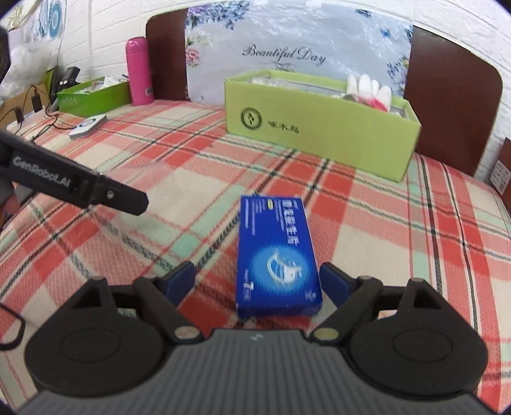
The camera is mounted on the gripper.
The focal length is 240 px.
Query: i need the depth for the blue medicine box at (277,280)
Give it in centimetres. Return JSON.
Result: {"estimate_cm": 15.1}
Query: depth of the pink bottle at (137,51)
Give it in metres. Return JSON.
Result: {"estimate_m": 0.454}
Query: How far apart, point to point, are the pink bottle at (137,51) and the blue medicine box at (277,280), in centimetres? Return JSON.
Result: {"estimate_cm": 62.5}
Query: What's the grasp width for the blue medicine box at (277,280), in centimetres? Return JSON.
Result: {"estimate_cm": 5.5}
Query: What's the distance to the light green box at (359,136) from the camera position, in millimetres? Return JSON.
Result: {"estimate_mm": 271}
